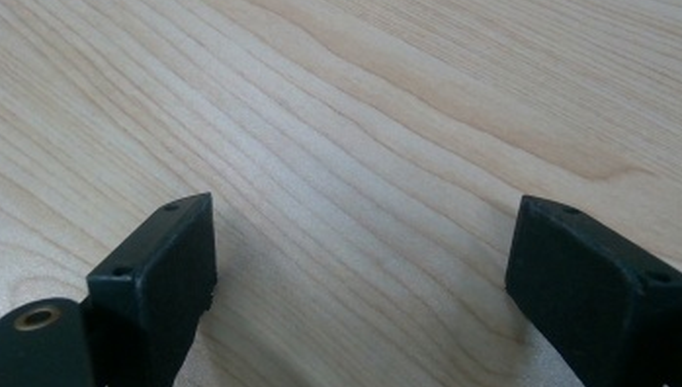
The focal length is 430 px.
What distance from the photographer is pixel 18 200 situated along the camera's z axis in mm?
117

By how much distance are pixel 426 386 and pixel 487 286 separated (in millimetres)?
29

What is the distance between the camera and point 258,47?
14.6 cm

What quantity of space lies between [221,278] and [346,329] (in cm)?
3.5

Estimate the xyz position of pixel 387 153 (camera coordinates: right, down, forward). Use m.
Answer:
(0.014, -0.012, 0.127)

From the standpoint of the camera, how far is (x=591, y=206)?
12.0 cm

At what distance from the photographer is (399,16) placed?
15.5 cm

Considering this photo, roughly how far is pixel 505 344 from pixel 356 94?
0.274 feet

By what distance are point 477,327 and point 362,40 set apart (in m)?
0.10

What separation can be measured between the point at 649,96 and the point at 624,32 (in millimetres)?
30

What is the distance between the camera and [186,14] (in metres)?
0.15

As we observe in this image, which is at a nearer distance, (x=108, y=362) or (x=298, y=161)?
(x=108, y=362)

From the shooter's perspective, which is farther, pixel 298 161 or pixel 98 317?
pixel 298 161

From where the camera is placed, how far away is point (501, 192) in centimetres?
12.2

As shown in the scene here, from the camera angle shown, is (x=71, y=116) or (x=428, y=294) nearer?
(x=428, y=294)

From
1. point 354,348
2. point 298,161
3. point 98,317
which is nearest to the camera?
point 98,317

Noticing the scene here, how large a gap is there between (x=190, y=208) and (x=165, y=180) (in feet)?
0.14

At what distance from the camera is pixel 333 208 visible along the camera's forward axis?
0.12 m

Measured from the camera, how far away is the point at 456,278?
110 mm

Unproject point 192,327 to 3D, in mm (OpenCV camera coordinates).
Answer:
(-28, 25, 78)

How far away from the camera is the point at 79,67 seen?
5.50 inches

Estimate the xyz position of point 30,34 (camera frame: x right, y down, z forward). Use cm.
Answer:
(-11.1, -5.7, 14.7)

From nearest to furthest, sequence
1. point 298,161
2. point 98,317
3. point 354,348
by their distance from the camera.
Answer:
point 98,317 < point 354,348 < point 298,161
